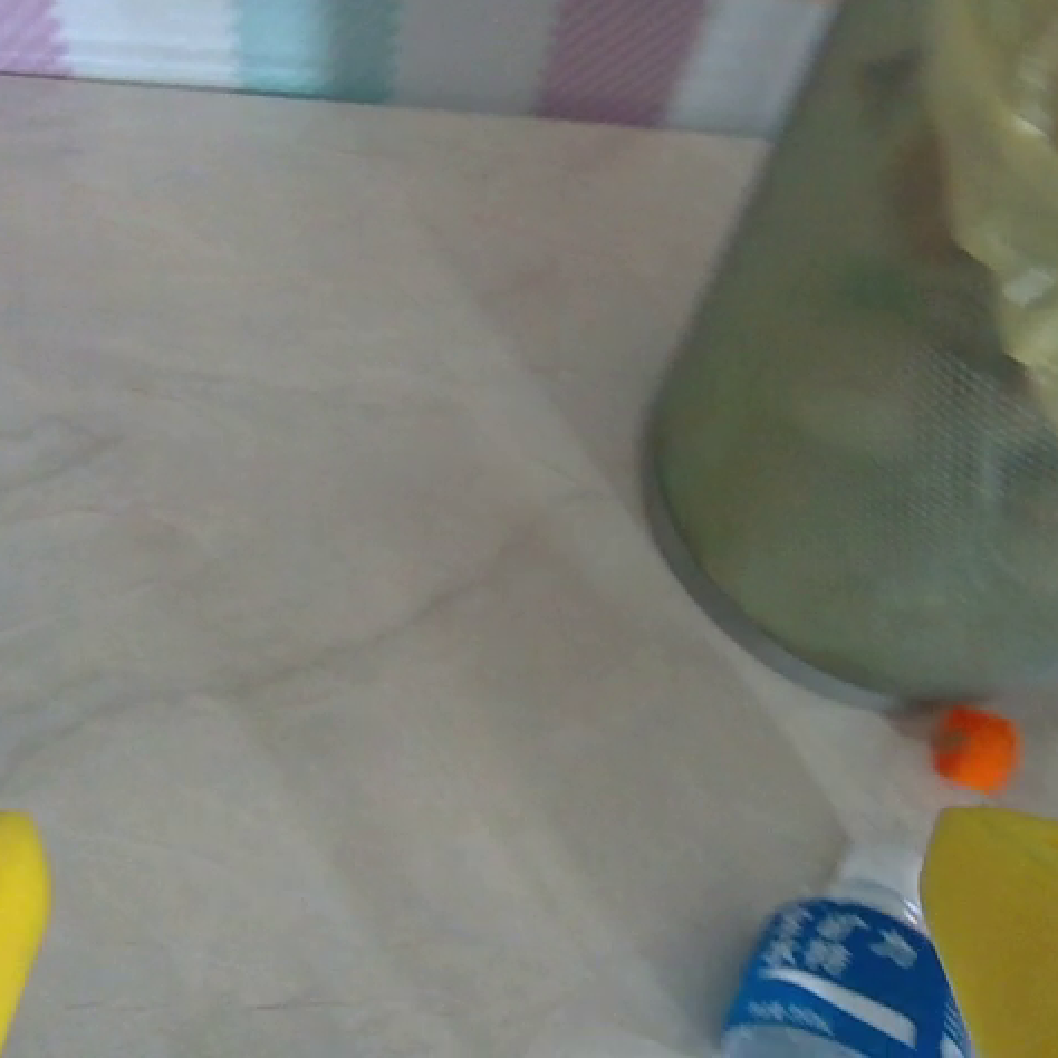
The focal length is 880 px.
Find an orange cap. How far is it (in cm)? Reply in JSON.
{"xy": [976, 744], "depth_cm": 33.2}
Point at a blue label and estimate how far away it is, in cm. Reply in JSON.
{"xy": [842, 974], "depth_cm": 25.6}
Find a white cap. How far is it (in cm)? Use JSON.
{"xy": [887, 867], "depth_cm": 30.4}
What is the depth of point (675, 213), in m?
0.505
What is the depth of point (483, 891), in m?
0.300
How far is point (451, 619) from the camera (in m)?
0.350
